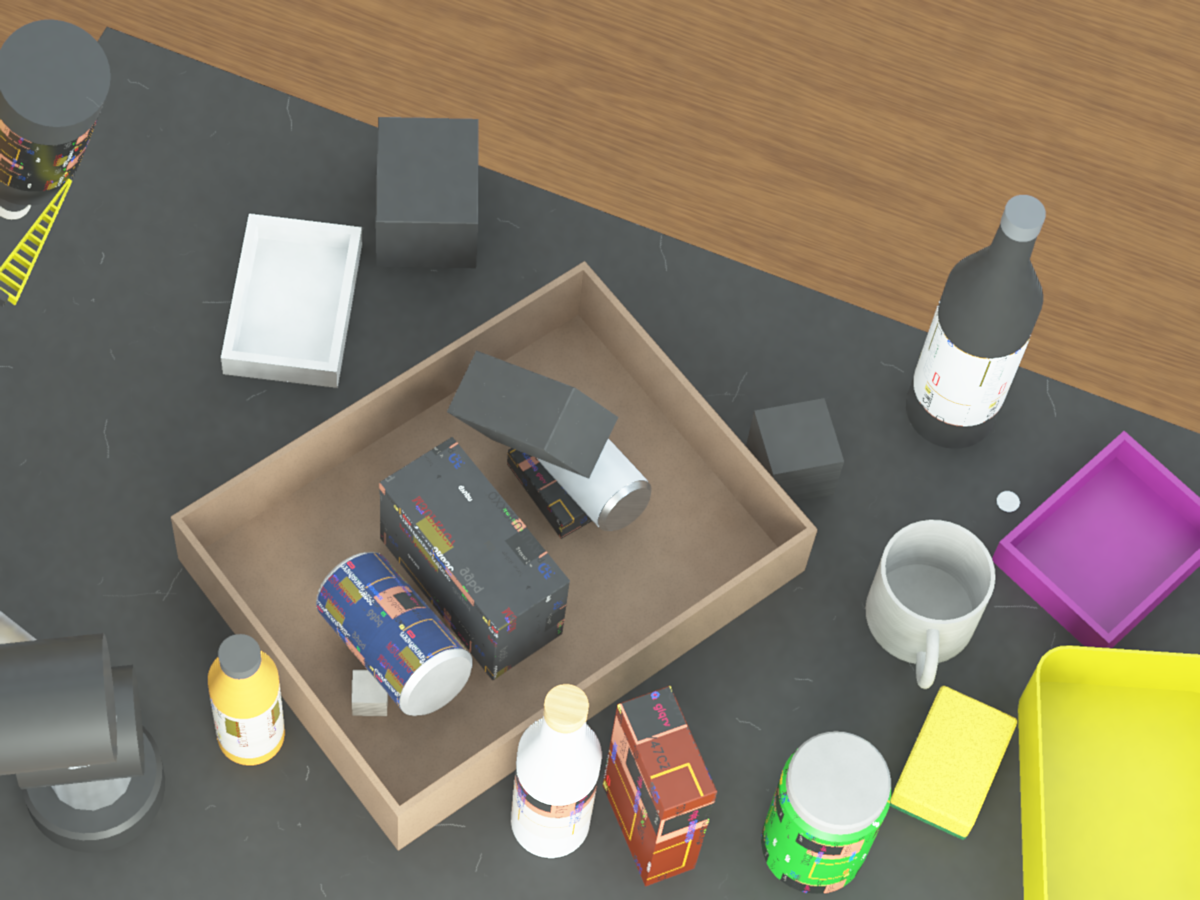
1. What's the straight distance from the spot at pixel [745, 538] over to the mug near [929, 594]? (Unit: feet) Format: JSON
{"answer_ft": 0.5}
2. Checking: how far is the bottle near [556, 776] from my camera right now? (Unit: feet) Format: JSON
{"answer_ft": 6.1}
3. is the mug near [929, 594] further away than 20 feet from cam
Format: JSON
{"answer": false}
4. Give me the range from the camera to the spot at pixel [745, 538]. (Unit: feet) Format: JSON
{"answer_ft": 7.0}
